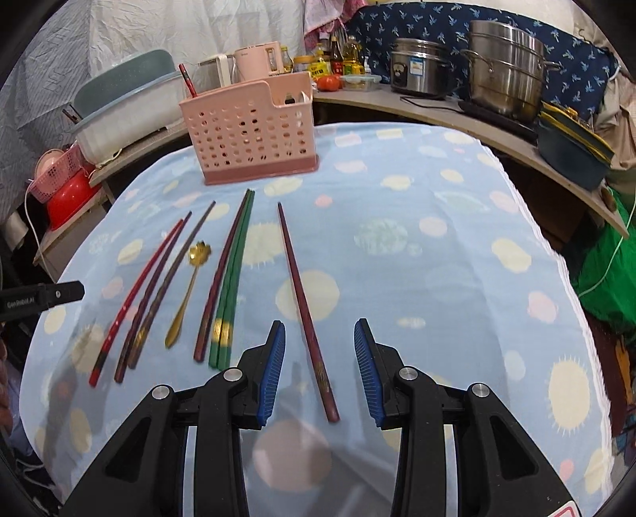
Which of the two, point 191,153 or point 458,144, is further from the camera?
point 191,153

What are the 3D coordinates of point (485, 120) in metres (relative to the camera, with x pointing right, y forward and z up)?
(0.511, 0.531, 0.453)

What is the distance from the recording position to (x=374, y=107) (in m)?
0.609

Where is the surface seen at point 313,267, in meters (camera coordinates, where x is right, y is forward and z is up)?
(-0.006, 0.215, 0.000)

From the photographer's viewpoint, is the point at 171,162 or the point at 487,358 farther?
the point at 171,162

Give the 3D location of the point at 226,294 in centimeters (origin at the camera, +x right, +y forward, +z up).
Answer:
(-7.9, 20.0, -2.3)

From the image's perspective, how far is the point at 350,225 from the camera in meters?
0.246

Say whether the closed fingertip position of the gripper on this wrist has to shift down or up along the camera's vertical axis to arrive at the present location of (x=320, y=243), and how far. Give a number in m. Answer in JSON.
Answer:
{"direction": "up", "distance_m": 0.059}

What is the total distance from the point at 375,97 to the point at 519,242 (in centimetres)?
76.5

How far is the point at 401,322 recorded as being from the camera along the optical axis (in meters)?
0.167

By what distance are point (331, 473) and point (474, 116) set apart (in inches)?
34.65

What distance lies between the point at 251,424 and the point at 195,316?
155 millimetres

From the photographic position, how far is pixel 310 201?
28.3 centimetres

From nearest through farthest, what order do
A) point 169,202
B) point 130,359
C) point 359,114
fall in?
point 130,359 → point 169,202 → point 359,114

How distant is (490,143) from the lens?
42.0cm

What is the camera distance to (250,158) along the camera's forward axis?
320 millimetres

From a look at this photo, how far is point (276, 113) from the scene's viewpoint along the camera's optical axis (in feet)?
0.881

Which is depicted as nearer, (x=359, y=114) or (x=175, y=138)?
(x=175, y=138)

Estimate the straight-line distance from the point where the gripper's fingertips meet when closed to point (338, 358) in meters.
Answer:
0.038

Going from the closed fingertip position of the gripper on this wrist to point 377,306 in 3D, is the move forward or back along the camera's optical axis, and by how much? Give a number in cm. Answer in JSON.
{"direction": "forward", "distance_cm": 5.1}

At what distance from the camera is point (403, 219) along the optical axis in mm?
242

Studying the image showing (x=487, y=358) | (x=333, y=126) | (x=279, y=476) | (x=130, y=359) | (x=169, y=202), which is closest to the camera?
(x=279, y=476)

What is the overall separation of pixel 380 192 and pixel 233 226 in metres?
0.176

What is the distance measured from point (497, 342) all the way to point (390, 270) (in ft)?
0.350

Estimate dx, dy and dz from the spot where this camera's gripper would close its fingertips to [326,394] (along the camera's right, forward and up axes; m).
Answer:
(0.003, 0.008, -0.041)

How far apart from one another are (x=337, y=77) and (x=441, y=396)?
43.72 inches

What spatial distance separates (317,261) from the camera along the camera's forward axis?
219mm
